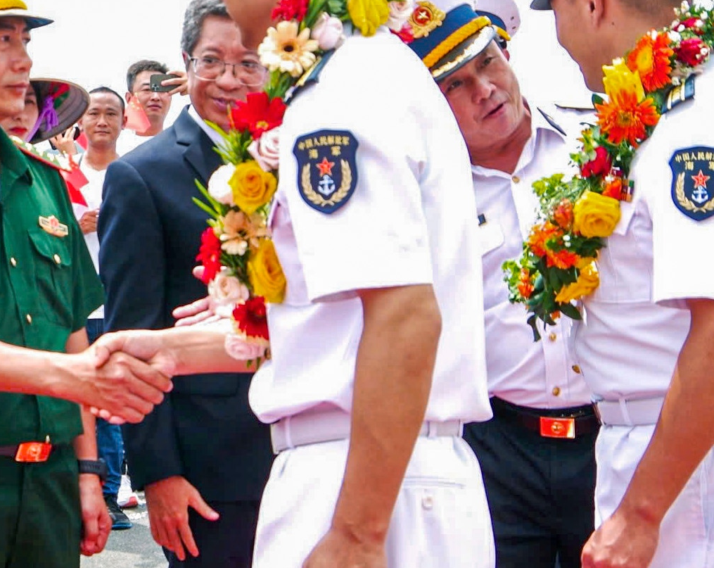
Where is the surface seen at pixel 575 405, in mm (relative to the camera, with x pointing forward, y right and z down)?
(3675, 602, 336)

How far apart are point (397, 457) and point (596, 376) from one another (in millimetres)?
1032

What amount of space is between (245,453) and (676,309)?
1.32 m

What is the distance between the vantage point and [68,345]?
153 inches

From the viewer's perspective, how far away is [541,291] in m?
3.21

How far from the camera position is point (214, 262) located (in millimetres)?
2667

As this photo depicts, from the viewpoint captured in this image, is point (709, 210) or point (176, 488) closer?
point (709, 210)

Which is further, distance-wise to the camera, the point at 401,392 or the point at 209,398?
the point at 209,398

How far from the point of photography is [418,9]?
3.88 m

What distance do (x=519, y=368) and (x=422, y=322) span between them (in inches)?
58.9

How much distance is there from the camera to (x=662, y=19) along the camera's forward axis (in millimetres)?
3179

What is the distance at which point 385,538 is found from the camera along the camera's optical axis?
89.1 inches

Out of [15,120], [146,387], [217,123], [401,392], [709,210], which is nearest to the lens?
[401,392]

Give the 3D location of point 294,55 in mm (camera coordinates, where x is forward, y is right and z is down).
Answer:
(2463, -116, -422)

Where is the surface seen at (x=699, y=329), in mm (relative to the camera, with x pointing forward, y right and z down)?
(2681, 692, 93)

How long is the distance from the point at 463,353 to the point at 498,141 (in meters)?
1.62

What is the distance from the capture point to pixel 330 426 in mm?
2372

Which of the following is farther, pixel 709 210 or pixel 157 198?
pixel 157 198

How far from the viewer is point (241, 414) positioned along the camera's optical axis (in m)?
3.71

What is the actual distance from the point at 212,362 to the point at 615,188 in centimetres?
102

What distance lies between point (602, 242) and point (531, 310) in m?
0.28

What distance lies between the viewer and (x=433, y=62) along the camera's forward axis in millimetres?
3883

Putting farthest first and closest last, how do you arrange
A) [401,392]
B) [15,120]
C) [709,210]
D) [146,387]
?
[15,120], [146,387], [709,210], [401,392]
